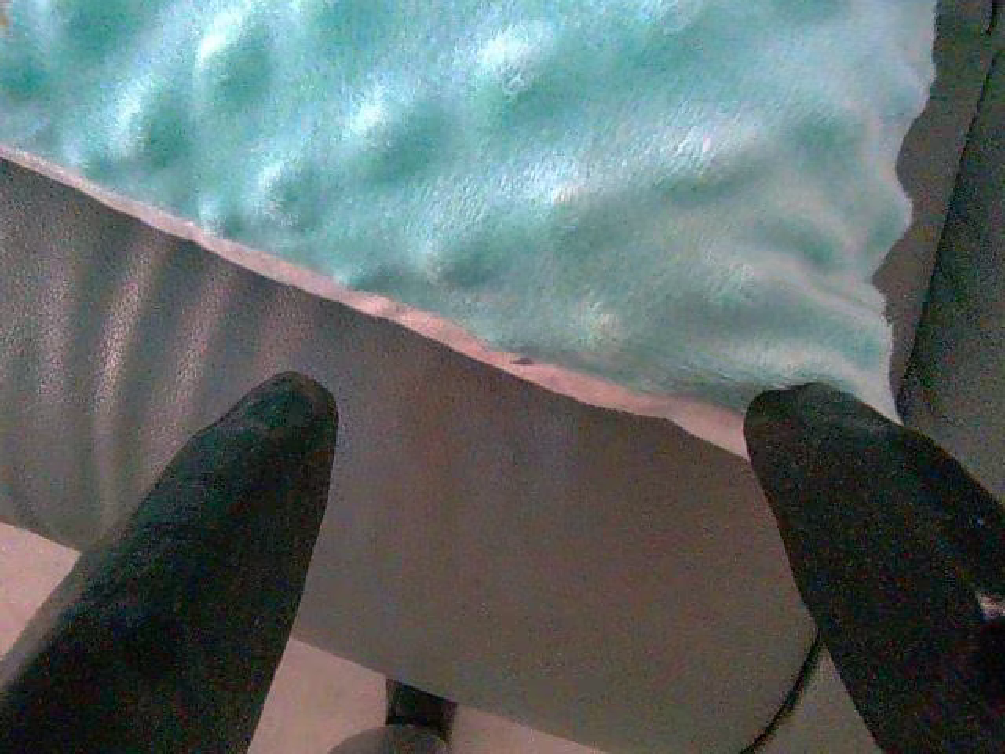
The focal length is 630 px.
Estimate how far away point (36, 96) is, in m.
0.110
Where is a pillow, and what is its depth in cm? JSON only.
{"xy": [518, 175], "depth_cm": 8.3}
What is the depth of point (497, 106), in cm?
8.1
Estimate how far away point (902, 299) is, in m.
0.140
